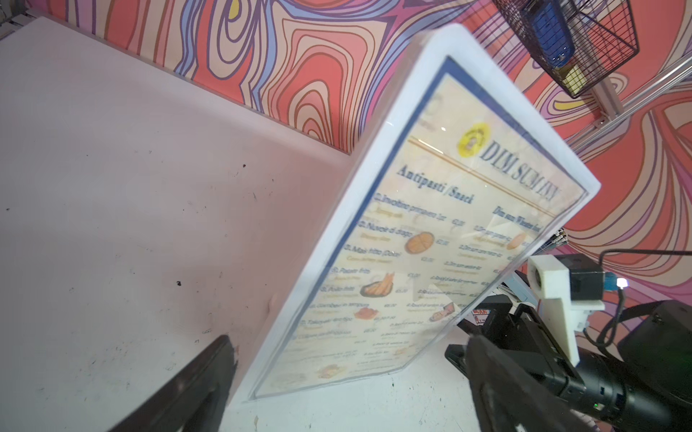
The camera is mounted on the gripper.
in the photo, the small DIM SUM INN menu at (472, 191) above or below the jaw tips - Above.
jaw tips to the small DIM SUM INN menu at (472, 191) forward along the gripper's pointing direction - 81 mm.
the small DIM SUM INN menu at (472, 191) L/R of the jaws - Right.
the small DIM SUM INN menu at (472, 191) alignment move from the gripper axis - 80 mm to the right, 30 mm up.
